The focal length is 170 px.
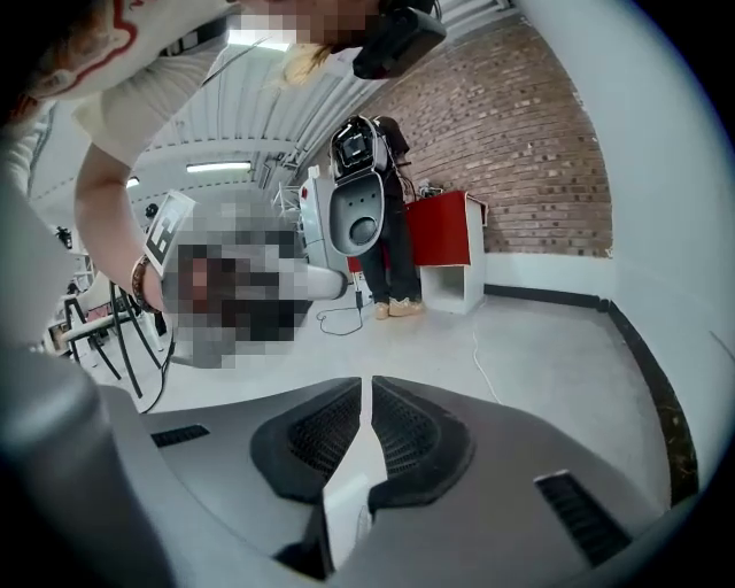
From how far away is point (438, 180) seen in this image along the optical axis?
1.42m

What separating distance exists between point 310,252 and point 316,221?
50.4 cm

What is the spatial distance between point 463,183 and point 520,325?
1230 mm

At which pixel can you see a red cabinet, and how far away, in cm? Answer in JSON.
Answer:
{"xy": [442, 231], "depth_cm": 95.1}

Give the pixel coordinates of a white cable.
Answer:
(480, 360)

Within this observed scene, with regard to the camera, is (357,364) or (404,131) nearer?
(357,364)

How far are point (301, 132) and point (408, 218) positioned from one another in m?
3.26

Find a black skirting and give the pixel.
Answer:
[643, 357]

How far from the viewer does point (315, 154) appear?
288.7cm

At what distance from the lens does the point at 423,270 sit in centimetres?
122.6

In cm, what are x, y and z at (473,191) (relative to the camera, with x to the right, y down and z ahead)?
(93.9, -82.9, 120.8)

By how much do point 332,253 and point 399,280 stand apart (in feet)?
4.56

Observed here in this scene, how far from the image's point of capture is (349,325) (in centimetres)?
114.4

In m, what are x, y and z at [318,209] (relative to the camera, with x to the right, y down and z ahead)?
(-0.572, -1.043, 2.125)

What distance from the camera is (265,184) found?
12.415 ft

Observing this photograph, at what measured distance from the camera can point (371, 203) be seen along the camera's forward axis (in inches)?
34.15

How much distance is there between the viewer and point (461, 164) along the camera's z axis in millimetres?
1206

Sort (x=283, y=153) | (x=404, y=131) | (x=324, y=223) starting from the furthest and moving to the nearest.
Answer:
(x=283, y=153) → (x=324, y=223) → (x=404, y=131)

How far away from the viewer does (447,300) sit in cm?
112.2

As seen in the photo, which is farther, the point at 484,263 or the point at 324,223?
the point at 324,223
